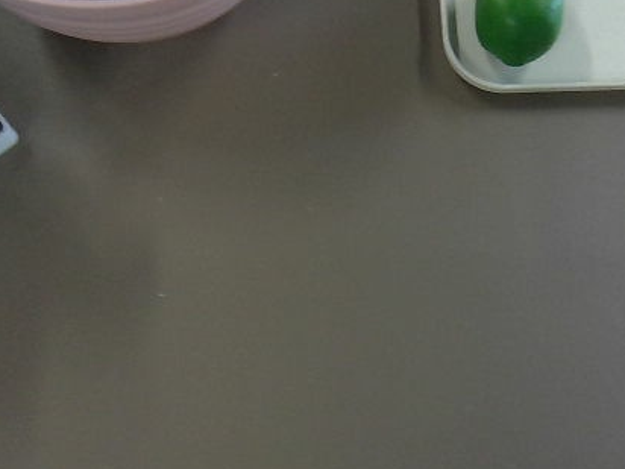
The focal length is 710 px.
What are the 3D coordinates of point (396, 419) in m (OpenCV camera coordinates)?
(0.044, 0.096, 0.362)

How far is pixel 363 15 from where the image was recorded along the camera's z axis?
1.373ft

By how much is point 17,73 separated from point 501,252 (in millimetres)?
283

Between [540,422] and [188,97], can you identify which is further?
[188,97]

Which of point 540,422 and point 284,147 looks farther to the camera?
point 284,147

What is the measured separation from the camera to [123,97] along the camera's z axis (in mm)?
402

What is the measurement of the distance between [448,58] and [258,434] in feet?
0.77

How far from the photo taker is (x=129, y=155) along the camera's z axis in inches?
15.51

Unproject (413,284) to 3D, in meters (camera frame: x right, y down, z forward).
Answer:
(0.055, 0.027, 0.380)

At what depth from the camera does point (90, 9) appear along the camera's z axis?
312 mm

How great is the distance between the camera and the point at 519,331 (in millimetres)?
375

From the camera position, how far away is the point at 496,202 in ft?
1.29

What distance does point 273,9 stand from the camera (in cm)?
41.8

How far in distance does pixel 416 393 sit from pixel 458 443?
34 mm

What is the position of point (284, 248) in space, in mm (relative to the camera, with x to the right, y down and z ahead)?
(-15, 7, 383)

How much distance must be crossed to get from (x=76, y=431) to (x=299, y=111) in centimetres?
20.4

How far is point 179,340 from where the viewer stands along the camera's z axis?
0.37 metres

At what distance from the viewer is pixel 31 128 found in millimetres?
396

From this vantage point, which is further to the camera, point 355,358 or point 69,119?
point 69,119

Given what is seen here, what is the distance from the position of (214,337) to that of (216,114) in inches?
4.87

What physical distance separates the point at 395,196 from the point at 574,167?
0.11 meters
